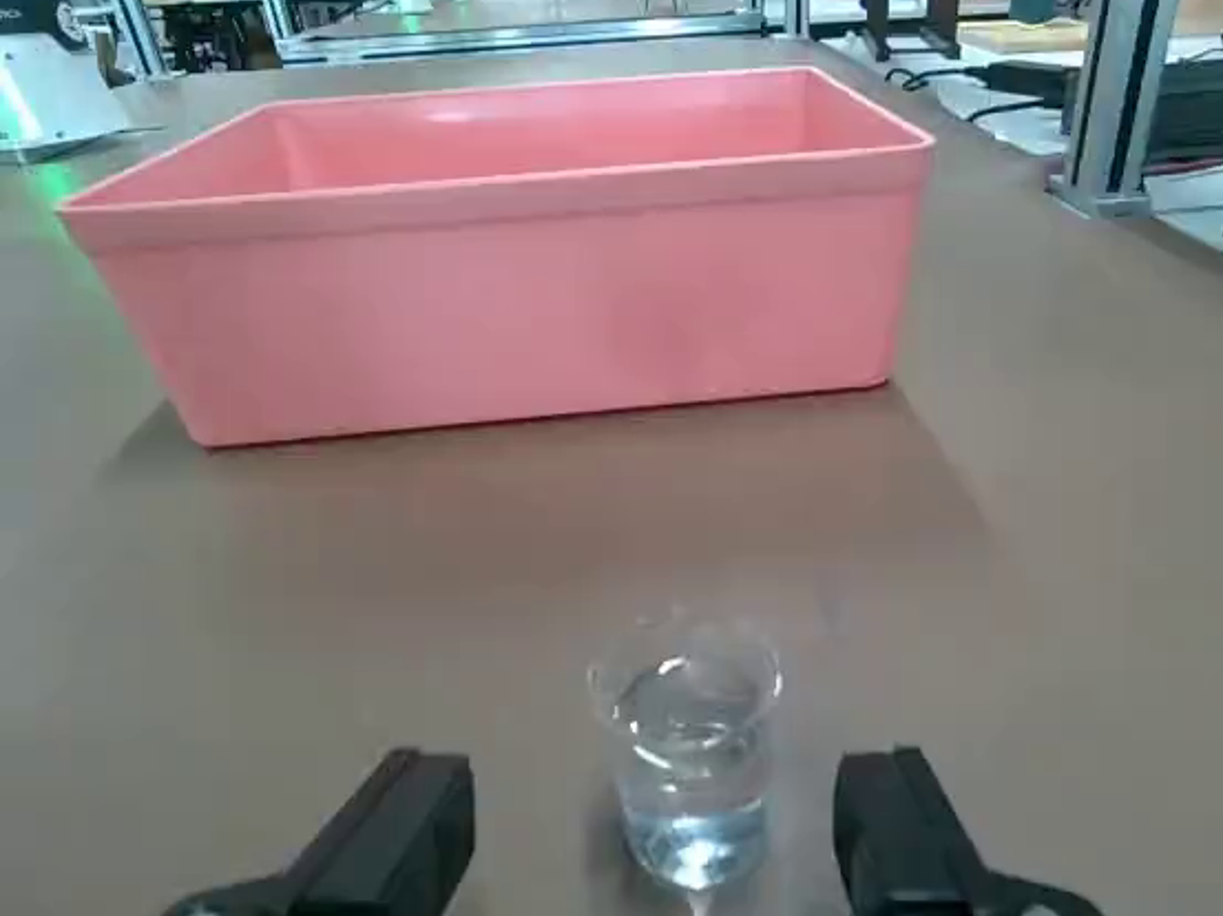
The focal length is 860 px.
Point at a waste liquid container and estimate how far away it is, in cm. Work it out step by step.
Location: (509, 240)
Endpoints: (109, 288), (917, 212)
Apparent size = sqrt((917 - 109)**2 + (288 - 212)**2) = 812 px
Physical size ~ 30.1 cm
Depth = focal length * physical size / apparent size = 860 * 30.1 / 812 = 31.9 cm
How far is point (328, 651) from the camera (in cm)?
25.1
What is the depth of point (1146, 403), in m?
0.355
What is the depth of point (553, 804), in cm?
20.4
